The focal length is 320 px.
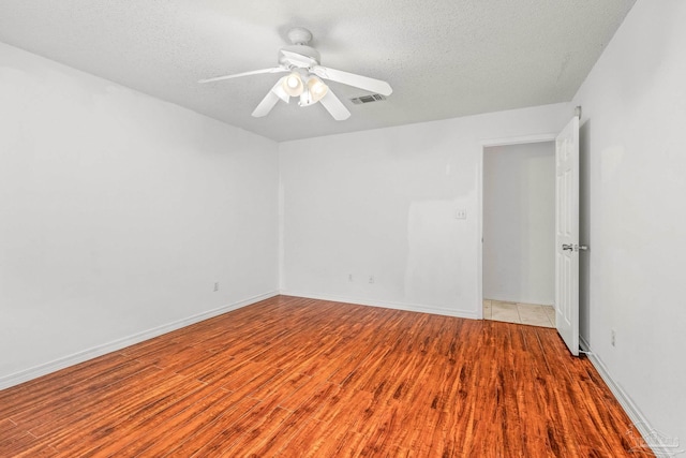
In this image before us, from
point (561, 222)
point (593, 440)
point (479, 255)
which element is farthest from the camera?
point (479, 255)

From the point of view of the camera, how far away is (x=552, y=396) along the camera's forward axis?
220 centimetres

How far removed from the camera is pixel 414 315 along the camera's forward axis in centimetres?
412

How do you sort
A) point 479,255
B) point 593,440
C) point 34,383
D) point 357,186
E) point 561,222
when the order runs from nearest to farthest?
point 593,440, point 34,383, point 561,222, point 479,255, point 357,186

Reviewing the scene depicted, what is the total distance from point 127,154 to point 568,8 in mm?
3688

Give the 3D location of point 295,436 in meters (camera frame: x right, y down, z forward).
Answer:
(-0.27, 1.16, 1.81)

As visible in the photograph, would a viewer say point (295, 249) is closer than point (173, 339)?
No

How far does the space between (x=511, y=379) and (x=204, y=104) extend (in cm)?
393

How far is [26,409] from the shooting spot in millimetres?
2070

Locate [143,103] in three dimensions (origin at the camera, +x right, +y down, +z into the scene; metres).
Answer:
(-2.02, -1.26, 3.25)

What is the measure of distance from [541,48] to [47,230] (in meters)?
4.07

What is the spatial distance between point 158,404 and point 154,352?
100 cm

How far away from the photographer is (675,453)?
1.45 m

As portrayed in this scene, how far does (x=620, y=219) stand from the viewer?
213cm

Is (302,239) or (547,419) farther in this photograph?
(302,239)

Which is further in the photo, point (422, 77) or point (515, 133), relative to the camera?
point (515, 133)

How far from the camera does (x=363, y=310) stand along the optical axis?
437 cm

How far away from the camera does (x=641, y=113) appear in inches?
73.0

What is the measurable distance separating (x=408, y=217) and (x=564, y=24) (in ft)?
8.63

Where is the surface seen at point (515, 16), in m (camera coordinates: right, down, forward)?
(1.07, -1.32, 2.01)

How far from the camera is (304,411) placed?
6.70 feet

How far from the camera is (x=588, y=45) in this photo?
7.67 ft

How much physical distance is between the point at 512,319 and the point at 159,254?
419 centimetres
